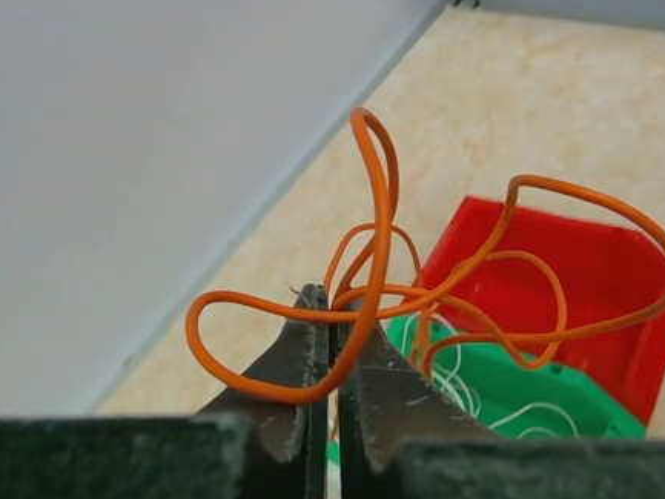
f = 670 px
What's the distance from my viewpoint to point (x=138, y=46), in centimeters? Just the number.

58.6

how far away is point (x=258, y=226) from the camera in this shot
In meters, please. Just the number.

0.724

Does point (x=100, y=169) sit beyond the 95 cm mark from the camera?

No.

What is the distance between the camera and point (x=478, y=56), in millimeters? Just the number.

782

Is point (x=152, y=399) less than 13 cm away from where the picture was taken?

Yes.

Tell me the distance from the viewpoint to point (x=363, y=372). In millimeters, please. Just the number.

94

